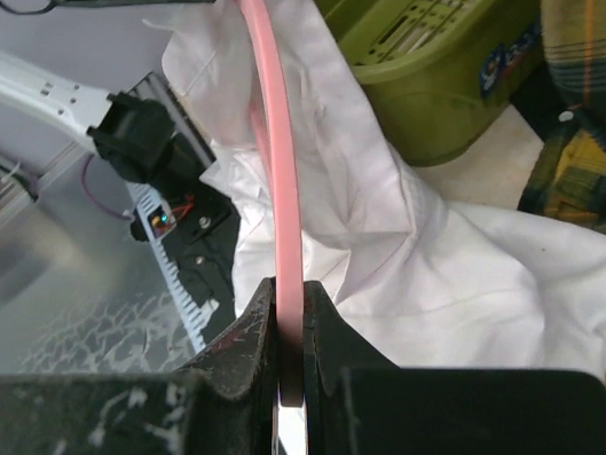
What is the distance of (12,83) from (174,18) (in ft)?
1.077

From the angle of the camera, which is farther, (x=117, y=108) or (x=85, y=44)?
(x=85, y=44)

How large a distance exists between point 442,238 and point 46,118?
1.449 feet

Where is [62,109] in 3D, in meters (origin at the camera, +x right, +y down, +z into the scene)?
(-0.261, -0.128, 0.484)

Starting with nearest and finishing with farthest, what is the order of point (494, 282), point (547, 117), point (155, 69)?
point (494, 282)
point (547, 117)
point (155, 69)

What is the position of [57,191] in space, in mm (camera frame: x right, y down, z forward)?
(-419, -61, 766)

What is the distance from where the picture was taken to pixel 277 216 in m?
0.123

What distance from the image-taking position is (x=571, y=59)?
0.820ft

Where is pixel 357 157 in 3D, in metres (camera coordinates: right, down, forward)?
(0.044, -0.056, 0.360)

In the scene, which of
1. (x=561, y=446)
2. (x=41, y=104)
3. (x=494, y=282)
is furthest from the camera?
(x=41, y=104)

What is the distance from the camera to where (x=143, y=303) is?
0.557 m

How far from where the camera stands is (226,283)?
20.16 inches

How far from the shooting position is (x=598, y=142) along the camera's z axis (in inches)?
11.27

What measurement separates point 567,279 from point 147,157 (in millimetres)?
426

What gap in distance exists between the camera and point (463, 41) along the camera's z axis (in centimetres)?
32.5

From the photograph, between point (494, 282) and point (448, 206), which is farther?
point (448, 206)

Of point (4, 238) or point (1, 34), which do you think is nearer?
point (1, 34)

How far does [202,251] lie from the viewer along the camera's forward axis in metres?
0.549

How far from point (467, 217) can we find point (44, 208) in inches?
27.50

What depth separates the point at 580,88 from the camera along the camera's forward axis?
0.836 ft

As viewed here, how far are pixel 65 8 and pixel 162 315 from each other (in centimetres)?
50.5

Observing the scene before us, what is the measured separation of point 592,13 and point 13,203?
0.902m

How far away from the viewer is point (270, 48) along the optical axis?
6.41 inches
